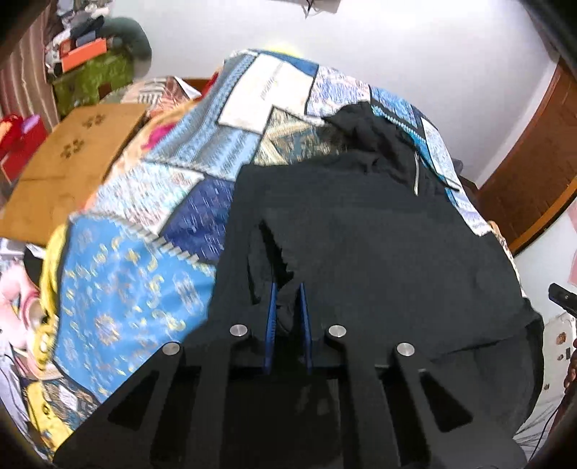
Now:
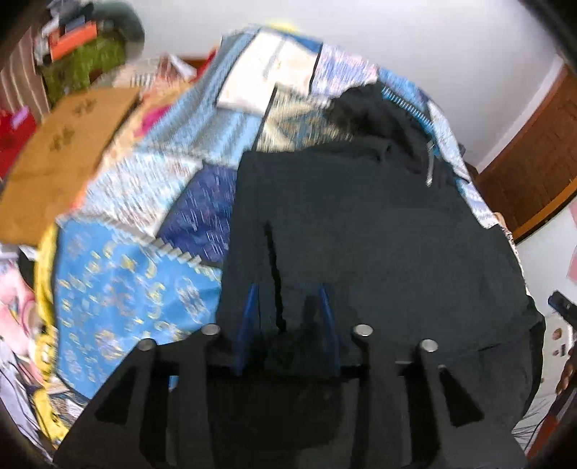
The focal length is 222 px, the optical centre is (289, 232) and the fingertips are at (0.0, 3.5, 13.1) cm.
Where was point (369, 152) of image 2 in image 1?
[357, 165]
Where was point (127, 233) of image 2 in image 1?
[133, 230]
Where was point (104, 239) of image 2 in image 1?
[112, 233]
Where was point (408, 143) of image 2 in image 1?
[395, 155]
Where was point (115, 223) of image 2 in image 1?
[123, 220]
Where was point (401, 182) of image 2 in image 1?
[387, 191]
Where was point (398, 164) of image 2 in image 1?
[384, 175]
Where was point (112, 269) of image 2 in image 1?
[117, 261]
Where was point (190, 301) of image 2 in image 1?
[186, 293]
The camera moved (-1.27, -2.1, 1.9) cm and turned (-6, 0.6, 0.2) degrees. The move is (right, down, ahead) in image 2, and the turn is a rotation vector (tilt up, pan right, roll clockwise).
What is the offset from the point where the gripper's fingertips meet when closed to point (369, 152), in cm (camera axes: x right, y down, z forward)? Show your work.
In image 1: (357, 165)
Lens distortion: too large to triangulate
Depth by eye ≈ 26.6 cm
Right of the camera ≈ 10.7 cm
Down from the camera ≈ -10.5 cm
Offset = (right, down, depth) - fingertips = (10.7, -10.5, 26.6) - (0.0, 3.5, 13.1) = (10.7, -14.0, 13.5) cm
Would closing now pinch that exact spot? no
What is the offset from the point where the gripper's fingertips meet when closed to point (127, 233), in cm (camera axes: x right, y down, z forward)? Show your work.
In image 1: (133, 230)
Lens distortion: large, but it has little effect on this depth
With the camera's turn undone = (133, 230) rotated by (6, -0.6, -0.2) degrees = (128, 207)
Disparity in y = 207 - 233 = -26 px
Pixels from centre = 207 - 232 = -25 px
Depth = (focal length * move down - pixels from centre * move ahead) / disparity = (222 * (-2.1) - (-25) * 1.9) / (-26) = (-466.2 - (-47.5)) / (-26) = -418.7 / (-26) = 16.1 cm
Right of the camera ≈ -14.6 cm
Down from the camera ≈ 0.2 cm
Offset = (right, down, depth) - fingertips = (-14.6, 0.2, 16.1) - (0.0, 3.5, 13.1) = (-14.6, -3.3, 3.0) cm
Would closing now pinch that exact spot? no
